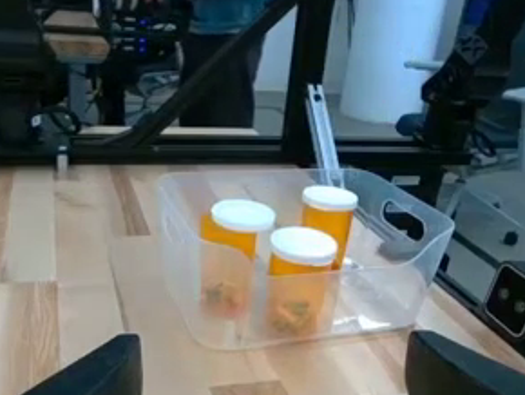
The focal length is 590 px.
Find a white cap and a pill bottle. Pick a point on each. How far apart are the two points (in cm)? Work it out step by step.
White cap: pixel (305, 245), depth: about 39.6 cm
Pill bottle: pixel (328, 200), depth: about 43.1 cm
Difference across the image: about 4.0 cm
Depth difference = 43.1 - 39.6 = 3.5 cm
Straight-line distance = sqrt(difference across the image^2 + depth difference^2) = sqrt(4.0^2 + 3.5^2) = 5.3 cm
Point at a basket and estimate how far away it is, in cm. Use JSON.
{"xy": [377, 290], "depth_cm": 41.5}
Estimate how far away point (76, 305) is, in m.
0.439
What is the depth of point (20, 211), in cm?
58.6
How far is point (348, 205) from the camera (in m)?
0.429
